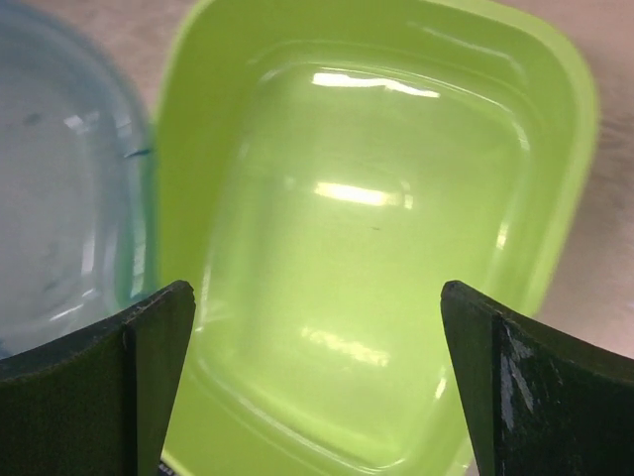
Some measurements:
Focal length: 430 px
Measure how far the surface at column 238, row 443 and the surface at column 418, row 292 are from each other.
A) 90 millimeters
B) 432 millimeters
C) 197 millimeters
C) 197 millimeters
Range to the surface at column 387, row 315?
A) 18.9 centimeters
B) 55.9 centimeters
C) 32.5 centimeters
C) 32.5 centimeters
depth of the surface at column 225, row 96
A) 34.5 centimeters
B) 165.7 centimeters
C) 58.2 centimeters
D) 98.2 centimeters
A) 34.5 centimeters
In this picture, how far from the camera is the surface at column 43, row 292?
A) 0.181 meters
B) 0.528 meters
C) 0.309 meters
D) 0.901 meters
B) 0.528 meters
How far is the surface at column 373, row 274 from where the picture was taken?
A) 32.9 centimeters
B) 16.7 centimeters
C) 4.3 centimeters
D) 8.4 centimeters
A) 32.9 centimeters
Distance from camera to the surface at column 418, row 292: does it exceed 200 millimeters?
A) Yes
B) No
A) Yes
